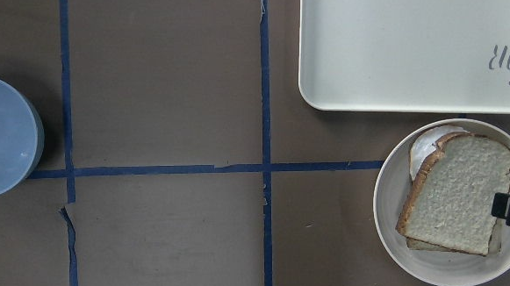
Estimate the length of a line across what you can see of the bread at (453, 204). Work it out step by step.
Physical size ~ 13.4 cm
Opposite edges: (439, 246), (477, 135)
Apparent size = sqrt((477 - 439)**2 + (246 - 135)**2) = 117 px
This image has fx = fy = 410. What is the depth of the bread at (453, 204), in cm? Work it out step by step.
Distance from the camera = focal length * physical size / apparent size = 410 * 13.4 / 117 = 47.0 cm
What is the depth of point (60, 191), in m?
0.50
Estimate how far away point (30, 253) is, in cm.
50.4
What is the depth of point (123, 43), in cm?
49.3
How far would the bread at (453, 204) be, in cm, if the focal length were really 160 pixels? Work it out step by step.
Distance from the camera = focal length * physical size / apparent size = 160 * 13.4 / 117 = 18.3 cm
